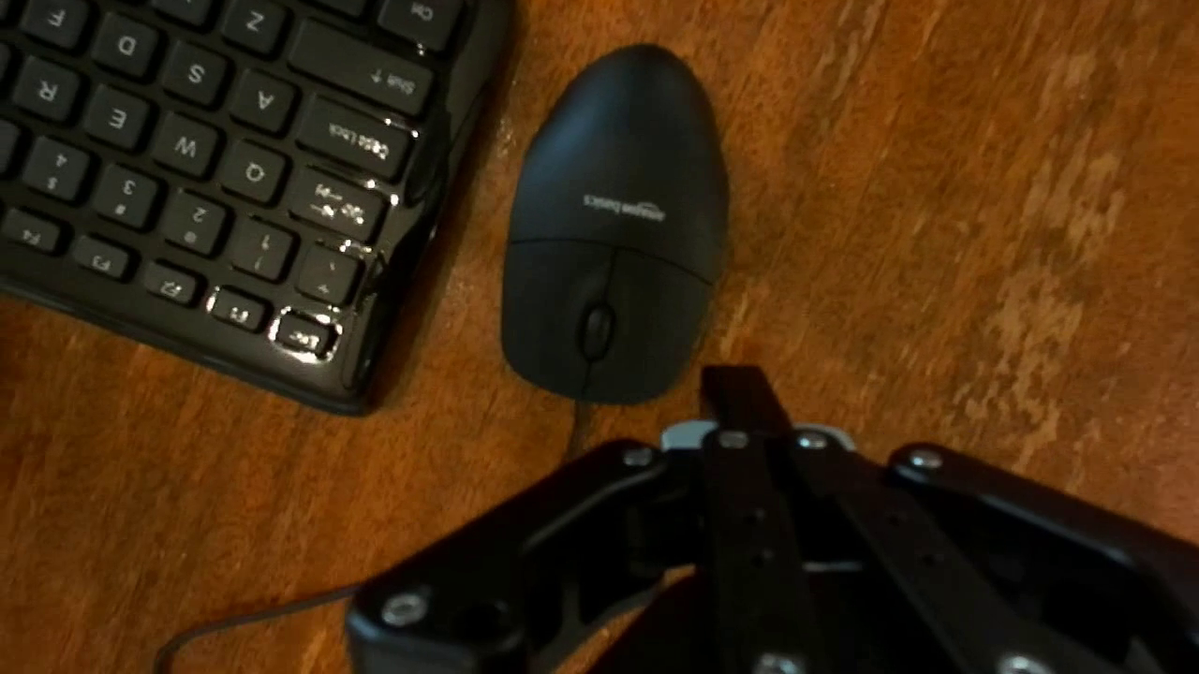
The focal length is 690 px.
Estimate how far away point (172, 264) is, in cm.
18.8
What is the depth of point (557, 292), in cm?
18.8
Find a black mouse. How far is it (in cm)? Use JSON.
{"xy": [618, 225], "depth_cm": 18.1}
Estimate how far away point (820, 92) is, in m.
0.212
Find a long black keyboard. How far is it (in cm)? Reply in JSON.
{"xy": [188, 178], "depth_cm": 18.8}
